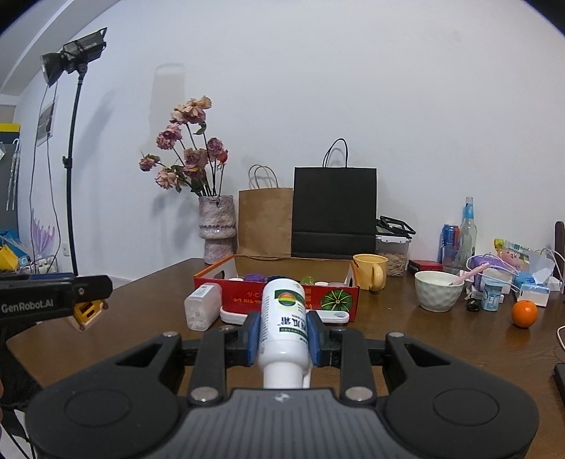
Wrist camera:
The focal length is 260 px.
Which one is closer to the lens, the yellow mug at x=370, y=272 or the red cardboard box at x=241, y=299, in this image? Looks like the red cardboard box.
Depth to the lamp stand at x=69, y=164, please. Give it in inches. The lamp stand at x=69, y=164 sits about 29.4 in away.
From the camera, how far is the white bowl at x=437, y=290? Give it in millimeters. I'd estimate 471 mm.
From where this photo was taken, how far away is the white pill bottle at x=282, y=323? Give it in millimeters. About 129 mm.
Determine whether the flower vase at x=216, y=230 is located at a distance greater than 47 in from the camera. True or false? False
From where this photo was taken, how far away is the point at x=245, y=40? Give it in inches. The depth is 32.1 in.
